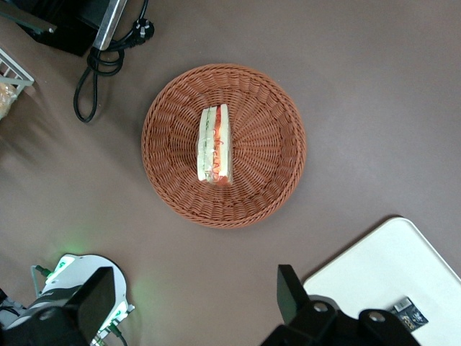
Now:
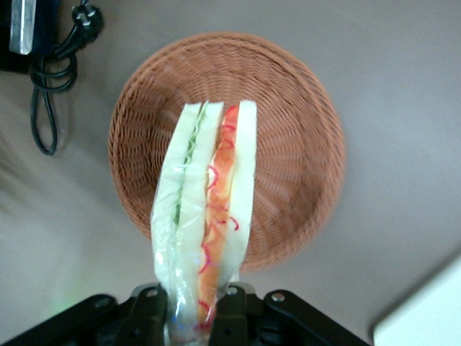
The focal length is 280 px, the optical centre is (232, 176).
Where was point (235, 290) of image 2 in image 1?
on the gripper
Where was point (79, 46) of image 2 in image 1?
[130, 46]
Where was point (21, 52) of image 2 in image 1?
[100, 48]
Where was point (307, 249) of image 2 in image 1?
[269, 221]
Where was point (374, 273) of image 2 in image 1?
[310, 242]
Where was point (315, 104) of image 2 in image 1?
[293, 124]
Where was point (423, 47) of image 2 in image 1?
[361, 102]
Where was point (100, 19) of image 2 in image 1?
[153, 31]
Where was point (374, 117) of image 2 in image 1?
[326, 139]
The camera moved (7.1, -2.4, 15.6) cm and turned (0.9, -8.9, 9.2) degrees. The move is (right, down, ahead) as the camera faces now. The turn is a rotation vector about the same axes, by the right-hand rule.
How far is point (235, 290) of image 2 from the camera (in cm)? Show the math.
In image 1: it moves with the camera, so can't triangulate
Estimated depth ≈ 11.6 cm
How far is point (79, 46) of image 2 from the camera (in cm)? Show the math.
In image 1: (130, 46)
Lens distortion: small
Corrected for the turn = (130, 46) rotated by (-0.9, 8.9, -9.2) degrees = (160, 71)
Shift in x = 160 - 79 = 81 px
Pixels from centre = 160 - 232 = -72 px
Depth = (focal length × move right - pixels from centre × move ahead) / shift = (280 × 7.1 - (-72) × 15.6) / 81 = (1988 - (-1123.2)) / 81 = 3111.2 / 81 = 38.4 cm
